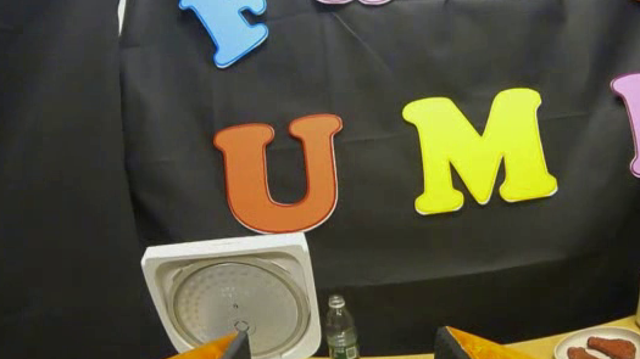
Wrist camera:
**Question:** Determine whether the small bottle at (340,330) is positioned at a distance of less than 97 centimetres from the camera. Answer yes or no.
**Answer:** yes

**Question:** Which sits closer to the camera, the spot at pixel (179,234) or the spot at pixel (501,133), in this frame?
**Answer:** the spot at pixel (501,133)

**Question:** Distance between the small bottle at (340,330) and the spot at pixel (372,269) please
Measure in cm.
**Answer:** 20.5 centimetres

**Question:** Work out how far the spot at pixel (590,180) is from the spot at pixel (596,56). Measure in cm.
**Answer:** 34.9 centimetres

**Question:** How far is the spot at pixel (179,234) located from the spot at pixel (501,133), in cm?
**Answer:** 80.9 centimetres

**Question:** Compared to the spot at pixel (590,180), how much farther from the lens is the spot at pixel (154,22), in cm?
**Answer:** 20.8 centimetres

